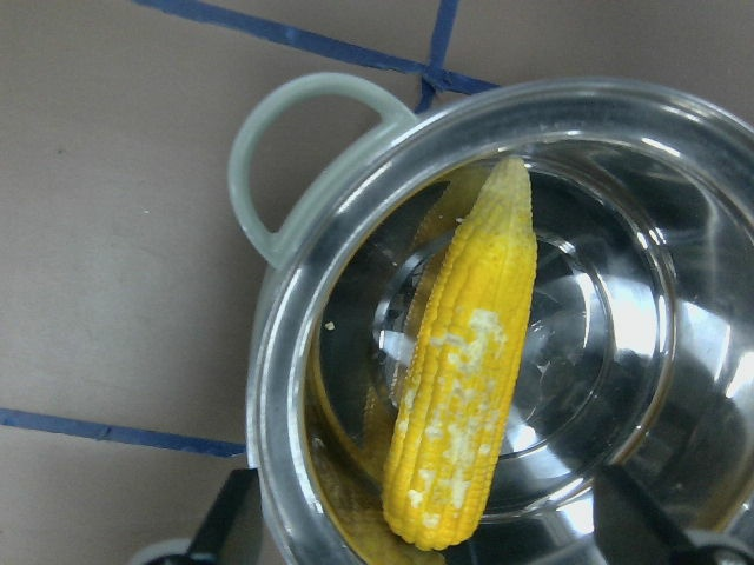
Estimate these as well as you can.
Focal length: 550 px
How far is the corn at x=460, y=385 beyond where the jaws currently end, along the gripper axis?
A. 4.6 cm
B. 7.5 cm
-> B
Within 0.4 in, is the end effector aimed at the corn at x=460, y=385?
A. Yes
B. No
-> B
